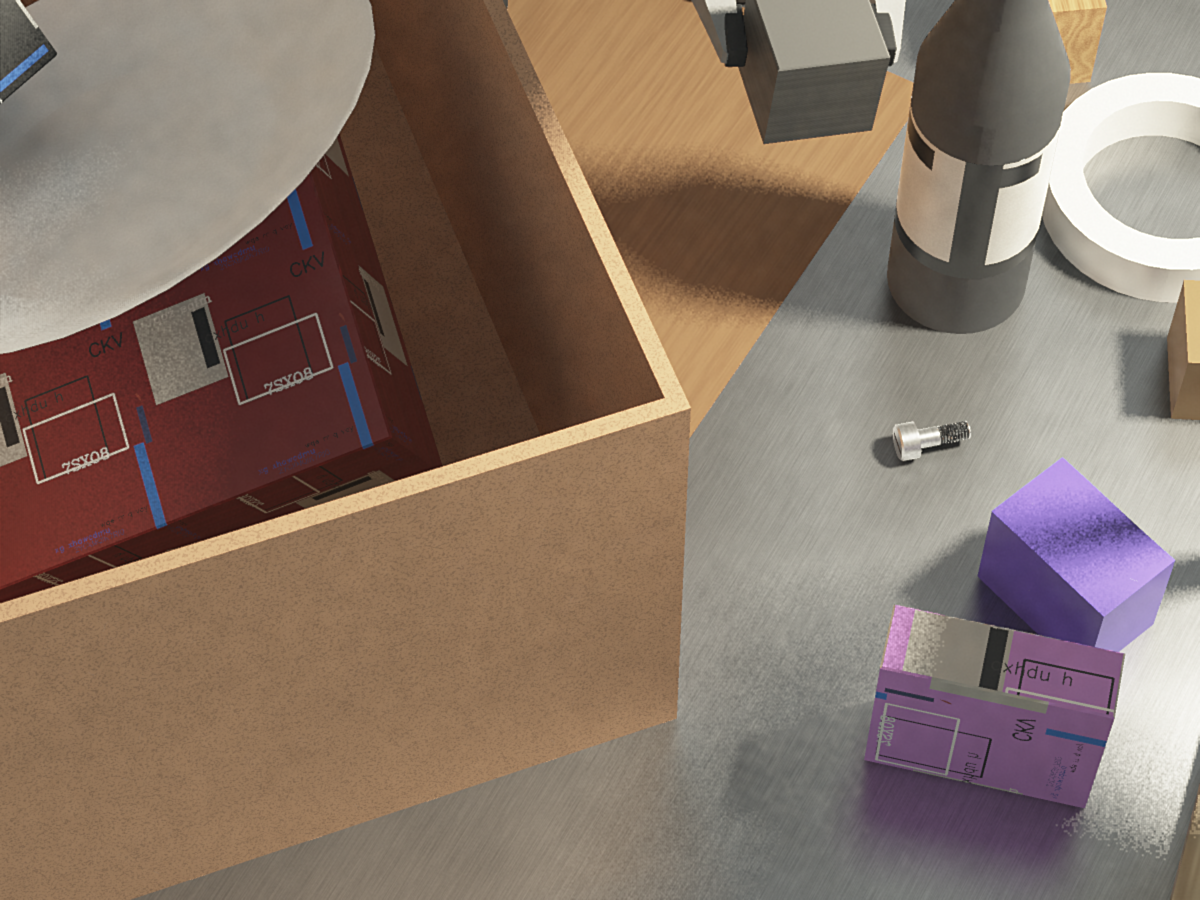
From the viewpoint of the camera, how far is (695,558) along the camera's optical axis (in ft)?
3.735

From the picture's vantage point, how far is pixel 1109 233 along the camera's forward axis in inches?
47.09

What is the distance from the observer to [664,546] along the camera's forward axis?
98.3cm

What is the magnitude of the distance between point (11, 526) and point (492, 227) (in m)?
0.226

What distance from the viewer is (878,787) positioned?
42.65 inches

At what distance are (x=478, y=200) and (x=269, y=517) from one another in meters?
0.165

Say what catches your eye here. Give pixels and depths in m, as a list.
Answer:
- cube (813, 67): 0.847 m
- box (993, 706): 1.029 m

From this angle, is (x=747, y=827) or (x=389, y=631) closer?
(x=389, y=631)

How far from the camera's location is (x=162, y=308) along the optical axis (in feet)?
3.474

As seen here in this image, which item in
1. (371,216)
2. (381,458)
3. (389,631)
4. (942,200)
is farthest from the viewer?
(371,216)

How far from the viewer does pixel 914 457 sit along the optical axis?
1.157 m

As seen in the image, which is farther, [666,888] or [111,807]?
[666,888]

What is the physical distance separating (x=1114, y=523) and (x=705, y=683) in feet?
0.560

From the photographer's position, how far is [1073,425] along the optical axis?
117.2cm

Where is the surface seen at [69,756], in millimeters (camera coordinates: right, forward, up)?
(-180, 955, -104)

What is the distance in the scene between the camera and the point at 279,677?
0.962 metres

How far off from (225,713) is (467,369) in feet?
0.851

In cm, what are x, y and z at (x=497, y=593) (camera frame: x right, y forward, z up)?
(-3.5, 96.8, -4.9)
